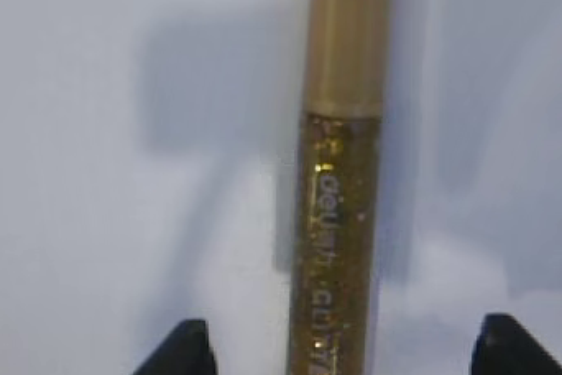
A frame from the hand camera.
Measured along the approach axis, the fingertips are short of the gold glitter glue tube @ (336,303) by 1.6 cm.
